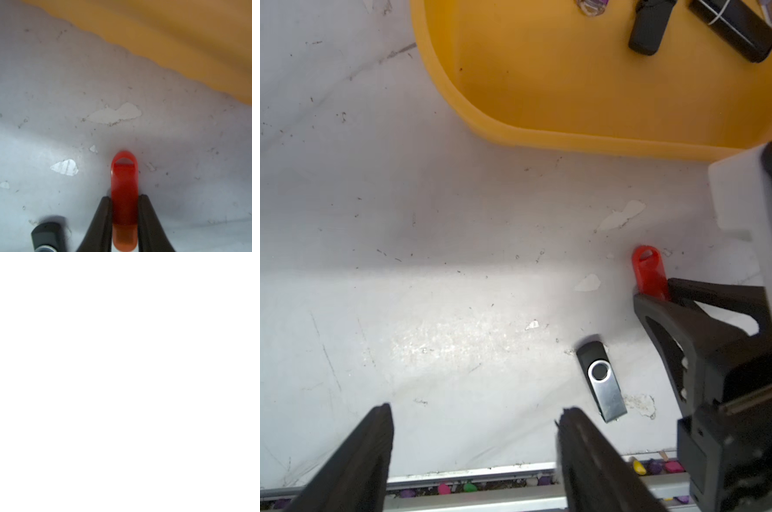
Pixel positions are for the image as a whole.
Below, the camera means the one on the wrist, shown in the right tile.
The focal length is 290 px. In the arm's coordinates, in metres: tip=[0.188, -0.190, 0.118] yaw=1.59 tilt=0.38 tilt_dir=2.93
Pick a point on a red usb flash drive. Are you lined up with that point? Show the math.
Red usb flash drive: at (647, 266)
Going straight down, the gripper lands at: (466, 322)
Error right in the picture: about 0.119 m
Error up in the picture: about 0.035 m
Picture right, in the arm's axes = (cos(yaw), sin(yaw)) = (cos(1.59), sin(1.59)) = (-0.019, 1.000)
Picture up, in the arm's axes = (-sin(yaw), cos(yaw)) = (-1.000, -0.019)
Move = error right * picture right + error up * picture up = 0.119 * (-0.019, 1.000) + 0.035 * (-1.000, -0.019) = (-0.037, 0.118) m
New position = tip + move = (0.188, -0.190) + (-0.037, 0.118) = (0.151, -0.072) m
Distance to move = sqrt((-0.037)^2 + 0.118^2) = 0.124 m
Lined up (within 0.02 m)? 0.124 >= 0.02, so no
